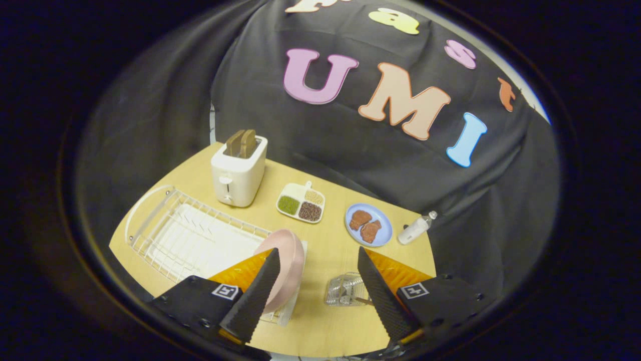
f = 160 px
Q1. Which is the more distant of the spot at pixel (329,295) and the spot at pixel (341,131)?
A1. the spot at pixel (341,131)

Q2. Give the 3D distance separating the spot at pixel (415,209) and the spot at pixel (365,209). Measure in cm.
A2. around 39.9 centimetres

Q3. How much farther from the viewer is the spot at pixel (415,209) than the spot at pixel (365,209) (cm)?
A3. around 18.7 centimetres

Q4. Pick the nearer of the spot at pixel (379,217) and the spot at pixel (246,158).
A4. the spot at pixel (246,158)

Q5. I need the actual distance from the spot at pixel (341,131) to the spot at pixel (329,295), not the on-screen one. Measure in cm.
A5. around 70.1 centimetres

